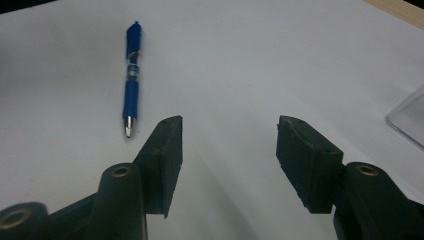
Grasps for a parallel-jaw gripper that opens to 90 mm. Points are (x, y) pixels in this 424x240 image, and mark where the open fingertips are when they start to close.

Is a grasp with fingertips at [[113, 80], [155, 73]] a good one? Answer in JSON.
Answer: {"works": true}

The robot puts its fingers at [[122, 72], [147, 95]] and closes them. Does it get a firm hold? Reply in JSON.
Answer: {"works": false, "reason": "slips"}

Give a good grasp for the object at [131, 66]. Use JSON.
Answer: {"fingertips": [[105, 71], [163, 69]]}

